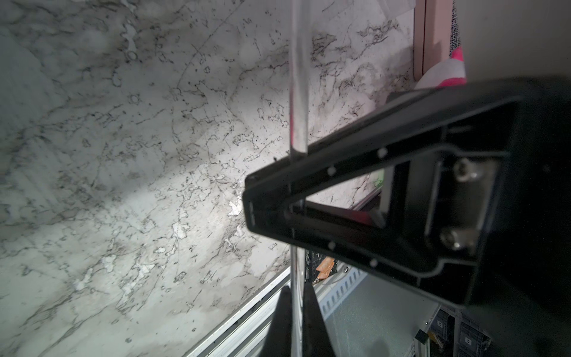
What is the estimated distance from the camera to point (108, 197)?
0.465 feet

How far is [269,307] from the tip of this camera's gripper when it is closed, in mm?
178

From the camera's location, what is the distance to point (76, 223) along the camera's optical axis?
5.28 inches

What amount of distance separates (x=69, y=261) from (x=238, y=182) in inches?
4.98

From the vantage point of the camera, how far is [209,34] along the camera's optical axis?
16.1cm

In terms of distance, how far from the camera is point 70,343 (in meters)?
0.142

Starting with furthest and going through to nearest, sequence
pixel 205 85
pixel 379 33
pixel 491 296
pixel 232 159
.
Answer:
1. pixel 379 33
2. pixel 232 159
3. pixel 205 85
4. pixel 491 296

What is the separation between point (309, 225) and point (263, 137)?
14.8 cm

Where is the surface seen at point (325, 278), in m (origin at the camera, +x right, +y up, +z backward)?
(0.042, -0.119, -0.268)

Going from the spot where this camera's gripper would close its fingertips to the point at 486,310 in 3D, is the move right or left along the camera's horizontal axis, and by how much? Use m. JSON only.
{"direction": "right", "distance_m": 0.062}

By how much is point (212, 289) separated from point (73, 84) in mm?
181

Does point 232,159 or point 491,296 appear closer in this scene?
point 491,296

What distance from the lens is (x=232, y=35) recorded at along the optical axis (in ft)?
0.560

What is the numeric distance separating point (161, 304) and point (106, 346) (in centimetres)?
4.1

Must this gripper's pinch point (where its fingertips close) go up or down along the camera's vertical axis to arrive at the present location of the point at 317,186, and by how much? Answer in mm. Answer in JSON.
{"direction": "up", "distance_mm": 50}

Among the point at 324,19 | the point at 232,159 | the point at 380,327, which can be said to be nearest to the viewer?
the point at 232,159

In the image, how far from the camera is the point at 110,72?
132 mm

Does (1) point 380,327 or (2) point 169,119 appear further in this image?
(1) point 380,327

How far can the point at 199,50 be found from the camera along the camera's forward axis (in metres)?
0.159

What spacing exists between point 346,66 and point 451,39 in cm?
24.4

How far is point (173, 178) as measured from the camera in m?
0.163

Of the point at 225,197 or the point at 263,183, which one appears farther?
the point at 225,197

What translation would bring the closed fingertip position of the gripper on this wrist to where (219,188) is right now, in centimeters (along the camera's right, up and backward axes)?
(-6.9, 4.7, -9.1)

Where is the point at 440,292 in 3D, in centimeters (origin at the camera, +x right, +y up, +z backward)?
(4.9, -3.4, -6.7)

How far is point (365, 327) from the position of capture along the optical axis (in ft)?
1.271

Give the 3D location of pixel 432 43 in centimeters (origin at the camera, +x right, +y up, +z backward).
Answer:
(22.0, 20.8, -31.7)

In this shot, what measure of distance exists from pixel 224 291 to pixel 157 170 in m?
0.129
